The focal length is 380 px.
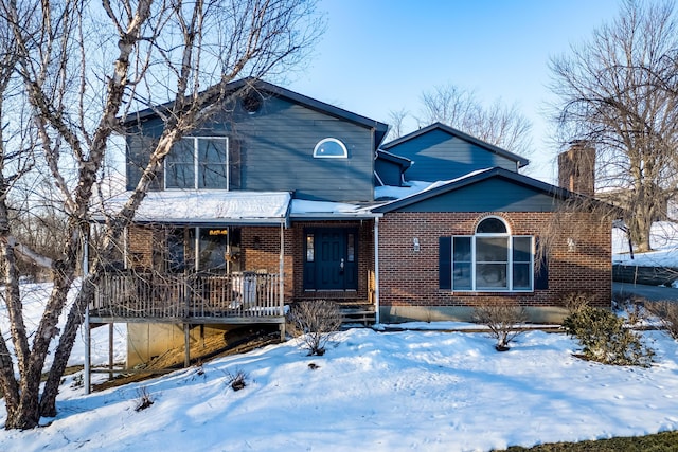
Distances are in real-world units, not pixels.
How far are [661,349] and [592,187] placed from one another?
3.47m

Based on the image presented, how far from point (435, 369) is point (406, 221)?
156 inches

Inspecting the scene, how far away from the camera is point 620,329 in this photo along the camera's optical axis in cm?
726

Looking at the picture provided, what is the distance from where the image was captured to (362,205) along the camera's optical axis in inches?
419

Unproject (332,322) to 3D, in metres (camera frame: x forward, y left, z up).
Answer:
(8.09, 0.15, -2.04)

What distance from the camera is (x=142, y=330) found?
392 inches

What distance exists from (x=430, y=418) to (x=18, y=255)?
7699 mm

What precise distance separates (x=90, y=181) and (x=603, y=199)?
371 inches

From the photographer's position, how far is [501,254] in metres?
9.87

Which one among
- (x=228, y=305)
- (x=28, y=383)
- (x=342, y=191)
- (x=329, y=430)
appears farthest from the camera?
(x=342, y=191)

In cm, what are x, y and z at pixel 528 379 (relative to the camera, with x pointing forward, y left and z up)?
(658, -326, -265)

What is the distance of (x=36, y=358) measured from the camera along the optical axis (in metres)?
6.29

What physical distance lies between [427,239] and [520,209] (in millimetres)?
2461

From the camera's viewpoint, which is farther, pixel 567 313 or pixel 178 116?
pixel 567 313

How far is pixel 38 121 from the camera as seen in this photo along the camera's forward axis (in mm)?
6320

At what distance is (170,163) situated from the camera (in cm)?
1072

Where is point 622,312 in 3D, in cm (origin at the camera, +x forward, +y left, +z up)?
(1004, -744, -228)

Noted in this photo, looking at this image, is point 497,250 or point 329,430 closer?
point 329,430

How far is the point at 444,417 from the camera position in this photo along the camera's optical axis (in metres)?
5.44

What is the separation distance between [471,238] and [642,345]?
399 centimetres

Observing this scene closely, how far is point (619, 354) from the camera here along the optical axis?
7.10 metres

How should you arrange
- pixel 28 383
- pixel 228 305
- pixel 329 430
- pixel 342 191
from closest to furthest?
pixel 329 430
pixel 28 383
pixel 228 305
pixel 342 191

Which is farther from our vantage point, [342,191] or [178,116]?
[342,191]
